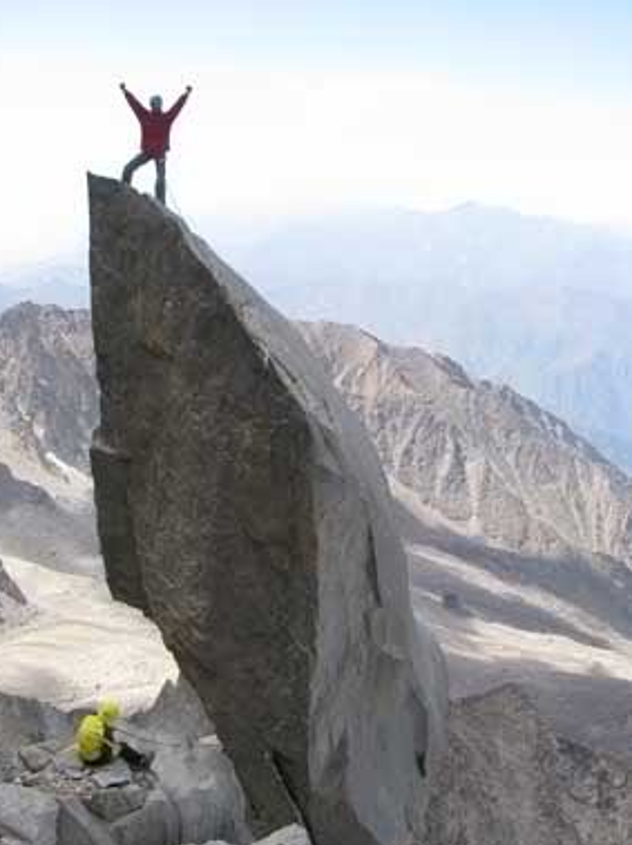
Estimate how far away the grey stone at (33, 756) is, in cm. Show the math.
Endpoints: (17, 756), (53, 756)
True size ≈ 39.8 cm
Apparent size = 53 - 17 = 36 px
Focal length ≈ 1180 px
Depth = focal length * true size / apparent size = 1180 * 39.8 / 36 = 1304.6 cm
